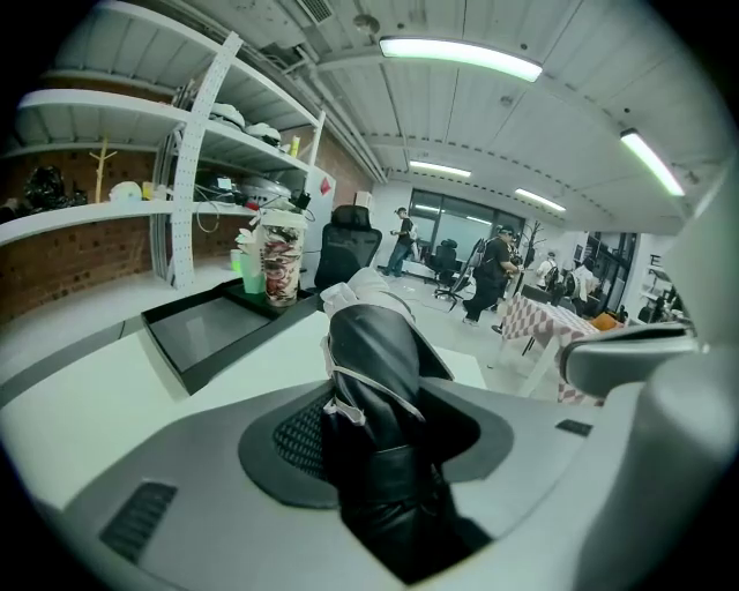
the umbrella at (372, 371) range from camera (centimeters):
9.1
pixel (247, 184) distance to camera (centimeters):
100.5
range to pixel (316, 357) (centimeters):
26.4
